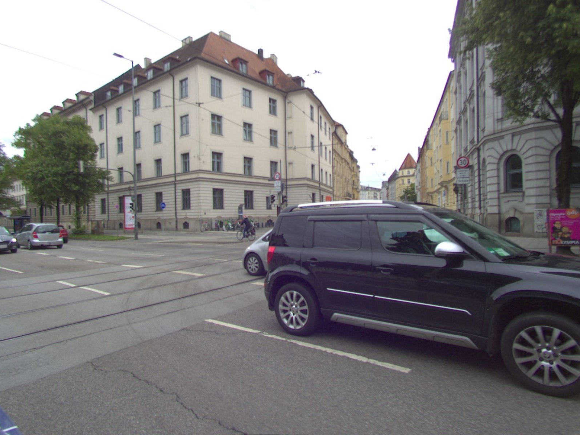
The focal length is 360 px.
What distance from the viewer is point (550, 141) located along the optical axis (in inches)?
802

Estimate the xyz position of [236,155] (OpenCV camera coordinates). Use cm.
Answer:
(-647, -723, 4303)

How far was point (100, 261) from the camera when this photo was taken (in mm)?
15684

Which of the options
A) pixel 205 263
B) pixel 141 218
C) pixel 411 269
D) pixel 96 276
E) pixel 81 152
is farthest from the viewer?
pixel 141 218

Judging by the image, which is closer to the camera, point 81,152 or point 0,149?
point 81,152

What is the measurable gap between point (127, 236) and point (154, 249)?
62.8 feet

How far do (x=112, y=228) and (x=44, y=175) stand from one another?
17413mm

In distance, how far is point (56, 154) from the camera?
120 feet

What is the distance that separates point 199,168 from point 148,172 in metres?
10.2

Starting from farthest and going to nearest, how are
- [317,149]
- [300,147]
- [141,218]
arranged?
[317,149] → [300,147] → [141,218]

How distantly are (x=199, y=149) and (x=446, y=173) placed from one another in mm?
30919

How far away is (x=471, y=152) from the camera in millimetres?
27681

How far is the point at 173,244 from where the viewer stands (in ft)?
90.1

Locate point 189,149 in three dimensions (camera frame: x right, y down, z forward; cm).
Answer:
(-1128, -731, 3967)

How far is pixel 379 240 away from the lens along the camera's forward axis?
4.00 m

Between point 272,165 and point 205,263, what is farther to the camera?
point 272,165

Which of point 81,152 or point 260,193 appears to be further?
point 260,193

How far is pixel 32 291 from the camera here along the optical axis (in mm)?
8127

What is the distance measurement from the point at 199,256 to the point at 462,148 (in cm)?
3047

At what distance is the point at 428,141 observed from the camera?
243 feet

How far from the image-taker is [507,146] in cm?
2237

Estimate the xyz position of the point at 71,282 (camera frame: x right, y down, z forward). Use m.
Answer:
(-5.90, 1.71, 9.44)

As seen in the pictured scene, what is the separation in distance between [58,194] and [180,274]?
31756 millimetres
